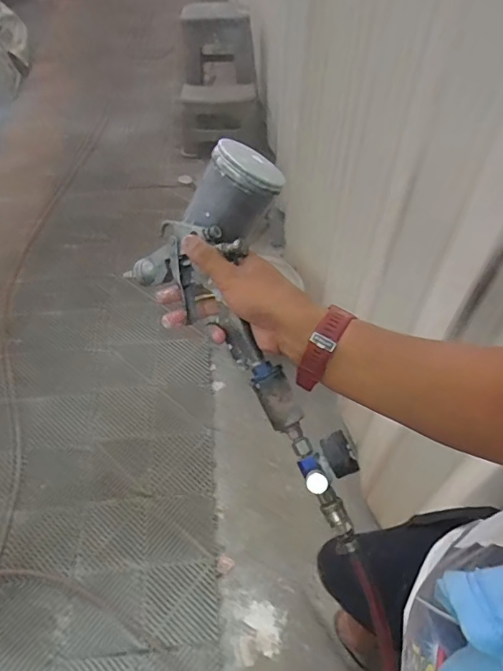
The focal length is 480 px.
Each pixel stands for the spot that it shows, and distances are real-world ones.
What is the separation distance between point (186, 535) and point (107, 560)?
23.2 centimetres

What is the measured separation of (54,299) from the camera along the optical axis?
1.960 metres

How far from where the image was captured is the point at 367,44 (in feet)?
3.400

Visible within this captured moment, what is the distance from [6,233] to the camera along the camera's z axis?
2.304 meters

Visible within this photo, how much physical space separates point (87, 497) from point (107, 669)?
18.33 inches

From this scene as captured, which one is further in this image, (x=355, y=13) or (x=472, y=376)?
(x=355, y=13)

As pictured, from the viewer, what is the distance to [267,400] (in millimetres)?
458

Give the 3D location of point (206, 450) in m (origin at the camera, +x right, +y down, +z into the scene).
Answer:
(-0.149, 0.381, 1.588)

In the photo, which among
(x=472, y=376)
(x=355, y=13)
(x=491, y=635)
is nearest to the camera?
(x=491, y=635)

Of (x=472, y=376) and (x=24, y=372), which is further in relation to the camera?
(x=24, y=372)

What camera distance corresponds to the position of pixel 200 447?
5.229 feet

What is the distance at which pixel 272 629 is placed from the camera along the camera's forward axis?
1.280 m

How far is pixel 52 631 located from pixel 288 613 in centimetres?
62.7

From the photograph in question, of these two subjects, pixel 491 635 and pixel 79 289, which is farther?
pixel 79 289

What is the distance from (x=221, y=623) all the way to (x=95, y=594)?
0.358 m

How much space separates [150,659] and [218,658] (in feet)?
0.573

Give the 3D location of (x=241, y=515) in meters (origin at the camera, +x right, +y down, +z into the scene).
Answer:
(-0.032, 0.552, 1.466)

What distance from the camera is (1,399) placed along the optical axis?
1.699 m

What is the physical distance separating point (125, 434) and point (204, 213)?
1260mm

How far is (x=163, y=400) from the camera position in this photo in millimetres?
1702

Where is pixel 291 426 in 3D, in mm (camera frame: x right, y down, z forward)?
(38, 87, 460)

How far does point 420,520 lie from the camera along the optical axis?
2.302 ft

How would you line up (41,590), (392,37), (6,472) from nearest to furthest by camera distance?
1. (392,37)
2. (41,590)
3. (6,472)
